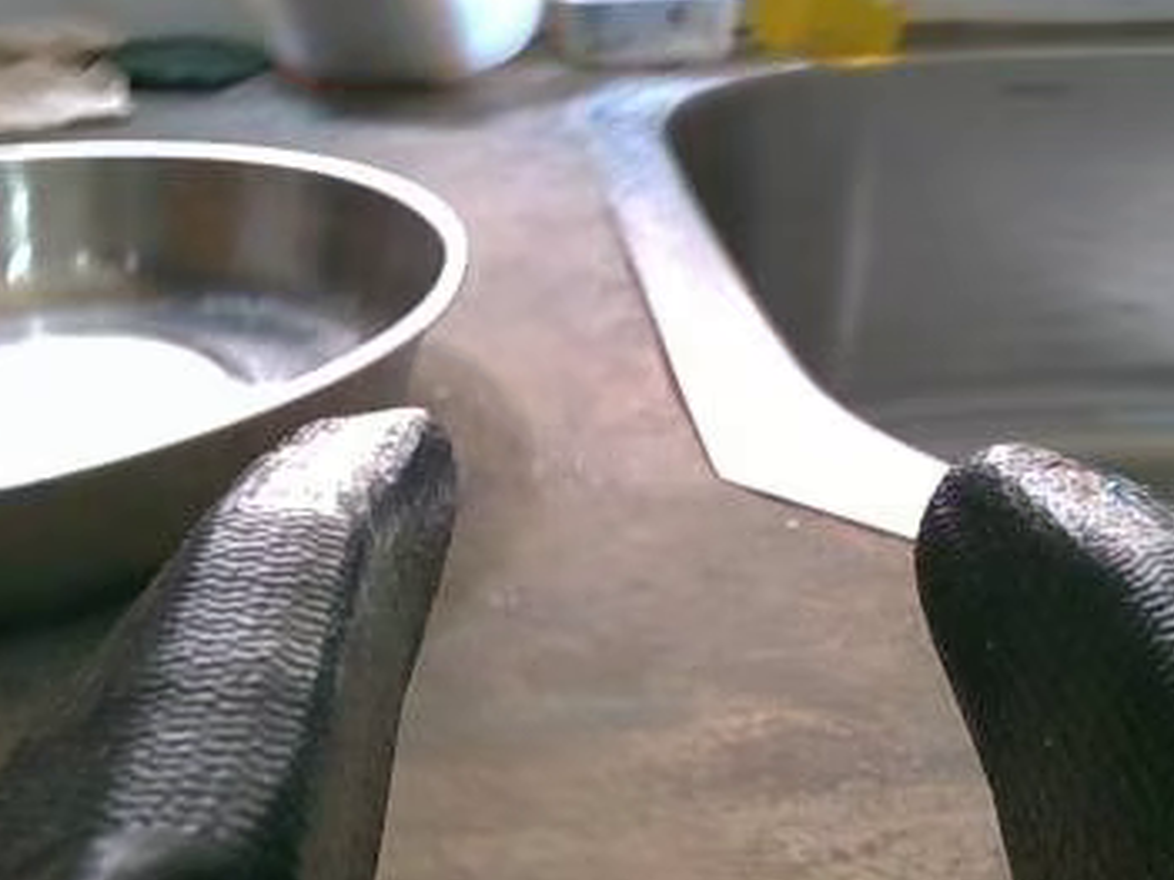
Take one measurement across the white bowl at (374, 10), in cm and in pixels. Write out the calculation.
True span ≈ 12.0 cm
Endpoints: (256, 12), (540, 9)
Apparent span = √((540 - 256)² + (12 - 9)²) = 284 px
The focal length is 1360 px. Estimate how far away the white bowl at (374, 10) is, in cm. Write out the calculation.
Distance from the camera = focal length × true span / apparent span = 1360 × 12.0 / 284 = 57.5 cm
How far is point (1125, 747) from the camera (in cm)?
7.2
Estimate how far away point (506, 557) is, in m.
0.224
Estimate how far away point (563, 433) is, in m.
0.267
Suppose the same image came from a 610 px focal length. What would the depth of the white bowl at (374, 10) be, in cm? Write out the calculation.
Distance from the camera = focal length × true span / apparent span = 610 × 12.0 / 284 = 25.8 cm
